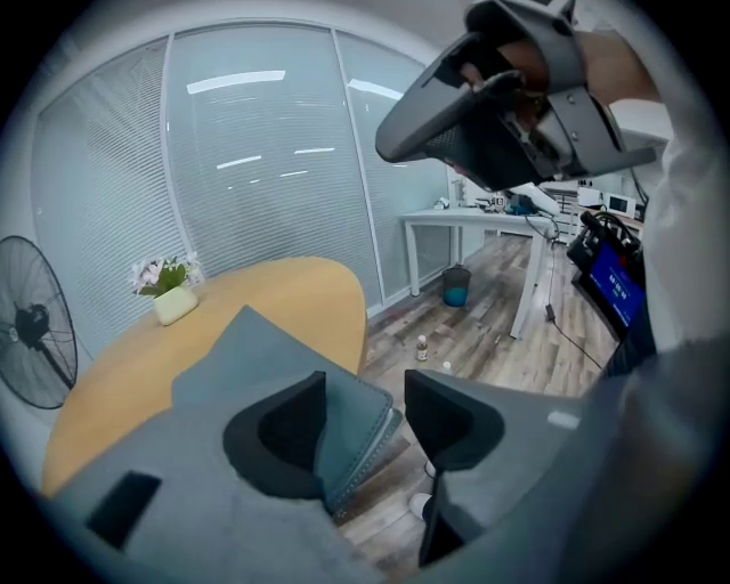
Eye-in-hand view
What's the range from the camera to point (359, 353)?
Close to 166 mm.
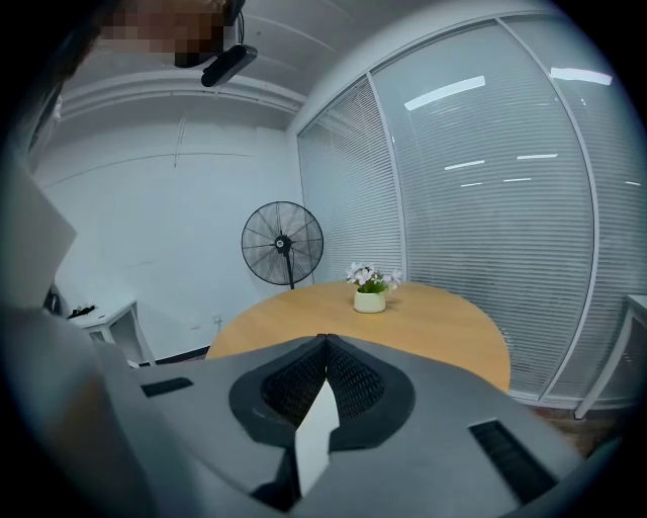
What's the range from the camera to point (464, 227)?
Close to 611 mm.
